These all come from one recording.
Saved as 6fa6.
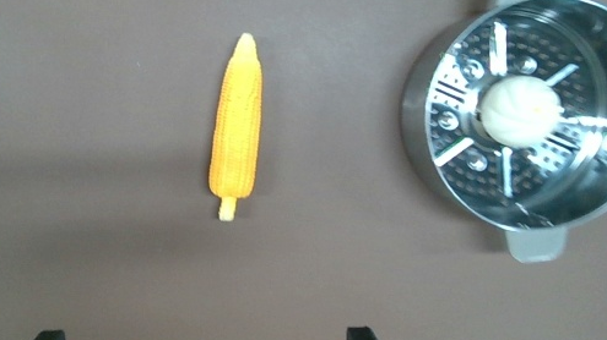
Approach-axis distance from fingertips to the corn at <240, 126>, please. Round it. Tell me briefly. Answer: Still 35 centimeters.
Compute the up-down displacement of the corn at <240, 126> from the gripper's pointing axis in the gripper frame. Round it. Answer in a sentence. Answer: The corn at <240, 126> is 6 centimeters up.
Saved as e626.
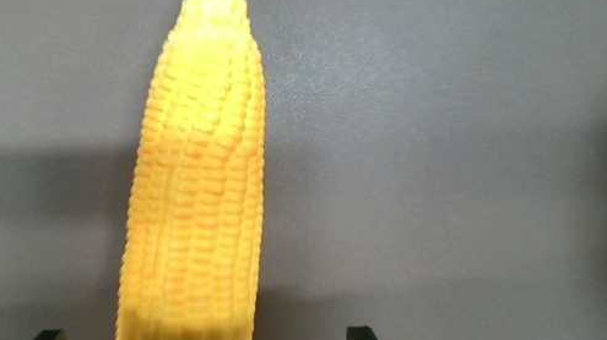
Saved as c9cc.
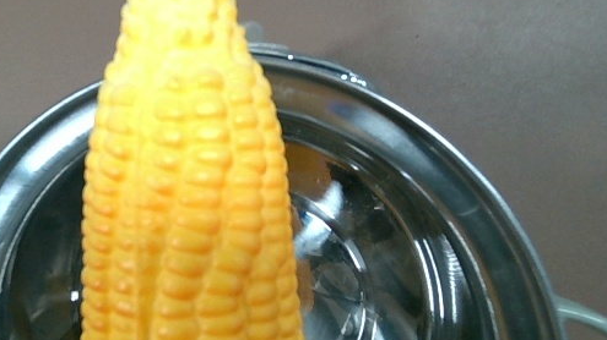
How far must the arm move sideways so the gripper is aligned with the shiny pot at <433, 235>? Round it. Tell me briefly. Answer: Close to 8 centimeters right.
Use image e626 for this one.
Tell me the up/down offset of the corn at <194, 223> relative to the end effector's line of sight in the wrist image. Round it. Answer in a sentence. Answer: It's 4 centimeters up.
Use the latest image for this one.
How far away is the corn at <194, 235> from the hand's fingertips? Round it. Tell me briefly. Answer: About 9 centimeters.
